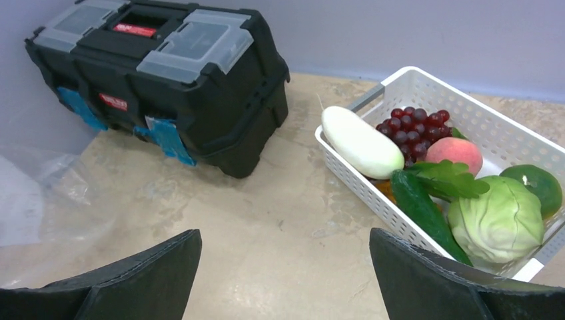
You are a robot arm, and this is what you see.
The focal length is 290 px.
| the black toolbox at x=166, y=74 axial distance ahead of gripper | 26 cm |
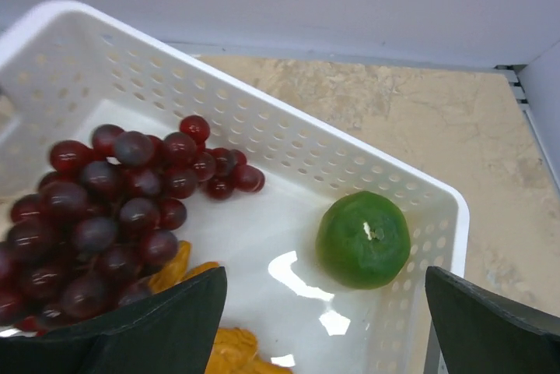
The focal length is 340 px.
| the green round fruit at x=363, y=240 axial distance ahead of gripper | 7 cm |
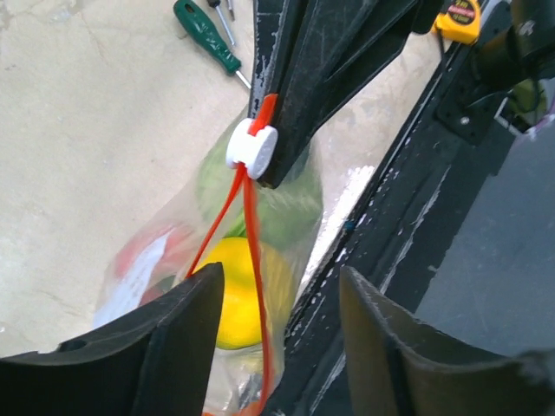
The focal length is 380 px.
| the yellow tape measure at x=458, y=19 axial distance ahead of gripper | 39 cm |
